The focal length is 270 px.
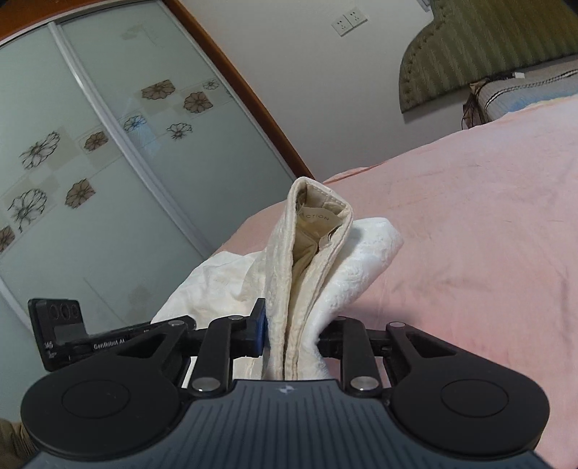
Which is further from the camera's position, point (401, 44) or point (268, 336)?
point (401, 44)

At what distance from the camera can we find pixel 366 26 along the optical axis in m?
0.92

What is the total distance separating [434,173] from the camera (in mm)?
411

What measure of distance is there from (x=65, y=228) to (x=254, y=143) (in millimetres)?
1125

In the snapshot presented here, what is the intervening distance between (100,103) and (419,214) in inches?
51.55

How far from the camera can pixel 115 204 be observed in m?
0.92

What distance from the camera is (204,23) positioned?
49.08 inches

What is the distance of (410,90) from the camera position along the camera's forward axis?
1016mm

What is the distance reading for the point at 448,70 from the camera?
84.6cm

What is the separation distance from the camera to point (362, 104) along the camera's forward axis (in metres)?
1.22

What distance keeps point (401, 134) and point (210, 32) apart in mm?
1332

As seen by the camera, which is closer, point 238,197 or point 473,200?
point 473,200

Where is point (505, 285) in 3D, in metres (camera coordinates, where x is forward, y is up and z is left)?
(0.177, -0.038, -0.188)

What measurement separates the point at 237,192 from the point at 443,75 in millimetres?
1166

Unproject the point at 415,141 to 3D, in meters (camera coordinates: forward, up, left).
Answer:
(1.193, 0.508, -0.643)

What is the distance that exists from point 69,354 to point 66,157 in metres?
1.02

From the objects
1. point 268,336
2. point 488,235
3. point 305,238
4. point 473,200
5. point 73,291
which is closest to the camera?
point 268,336

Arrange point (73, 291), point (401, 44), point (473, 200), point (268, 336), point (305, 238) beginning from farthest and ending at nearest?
point (401, 44) → point (73, 291) → point (473, 200) → point (305, 238) → point (268, 336)

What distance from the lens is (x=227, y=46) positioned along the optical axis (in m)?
1.32

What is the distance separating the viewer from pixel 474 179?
1.046 feet

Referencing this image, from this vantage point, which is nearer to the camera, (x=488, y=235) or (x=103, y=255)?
(x=488, y=235)

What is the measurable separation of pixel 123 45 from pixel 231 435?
169.4 cm

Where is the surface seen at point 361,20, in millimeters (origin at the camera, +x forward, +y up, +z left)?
(914, 1045, -343)
